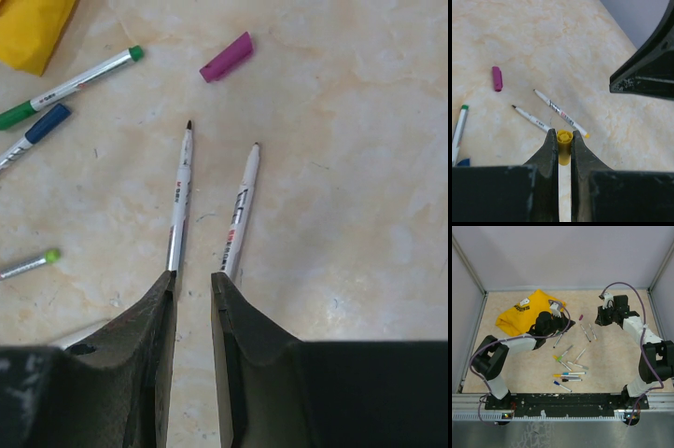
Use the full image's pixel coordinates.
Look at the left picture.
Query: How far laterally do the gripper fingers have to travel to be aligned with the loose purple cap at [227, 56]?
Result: 20 mm right.
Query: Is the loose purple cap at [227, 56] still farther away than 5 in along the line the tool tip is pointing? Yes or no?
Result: Yes.
